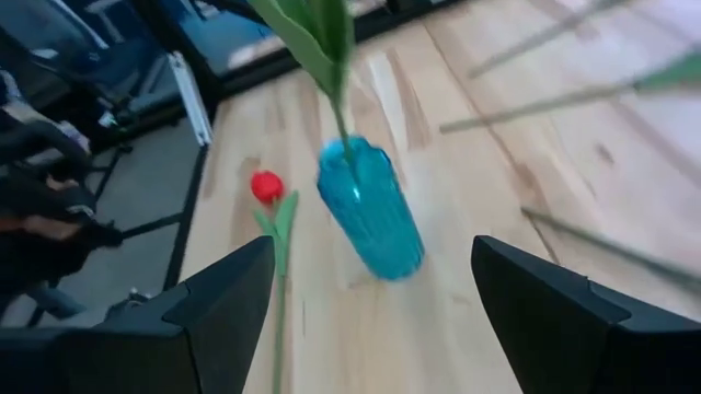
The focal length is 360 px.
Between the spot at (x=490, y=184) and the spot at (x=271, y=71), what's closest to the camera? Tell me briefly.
The spot at (x=490, y=184) is closer to the camera.
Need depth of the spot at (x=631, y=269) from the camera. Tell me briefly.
Looks like 0.250 m.
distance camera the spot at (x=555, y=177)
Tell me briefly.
The camera is 0.315 m from the spot at (x=555, y=177).
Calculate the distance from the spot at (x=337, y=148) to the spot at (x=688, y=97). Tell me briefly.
Straight line: 0.328 m.
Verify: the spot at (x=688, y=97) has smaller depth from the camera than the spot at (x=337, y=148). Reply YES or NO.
NO
